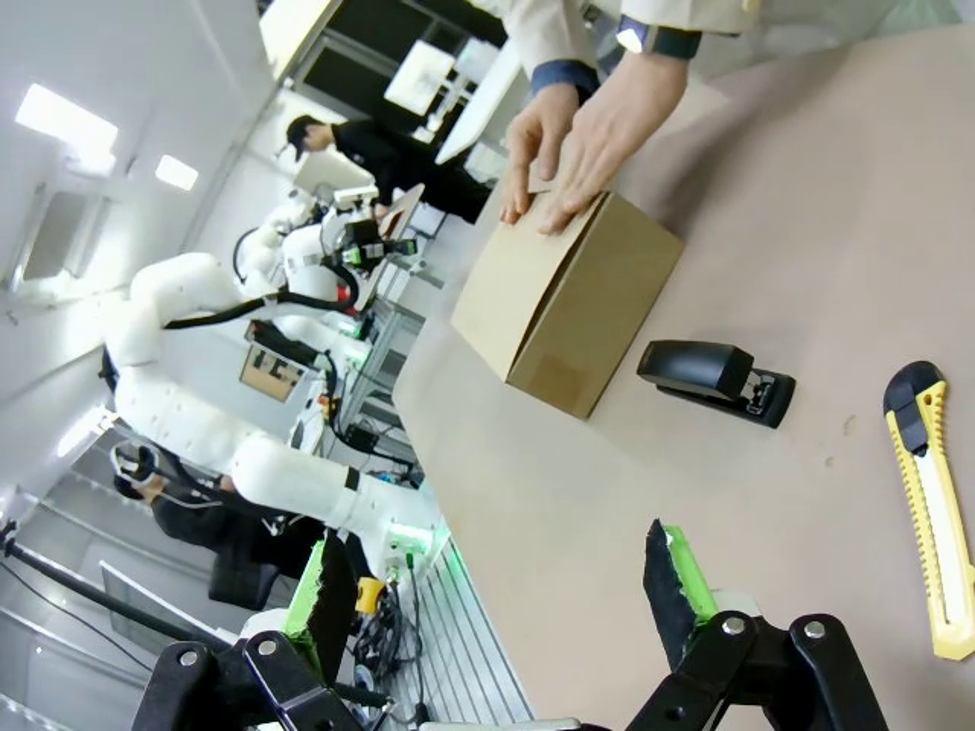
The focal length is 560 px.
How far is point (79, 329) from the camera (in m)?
3.257
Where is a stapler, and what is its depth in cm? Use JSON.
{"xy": [709, 373], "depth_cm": 30.4}
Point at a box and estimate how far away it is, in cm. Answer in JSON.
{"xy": [553, 308], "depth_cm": 45.7}
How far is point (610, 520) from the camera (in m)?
0.406
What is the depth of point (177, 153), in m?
3.646
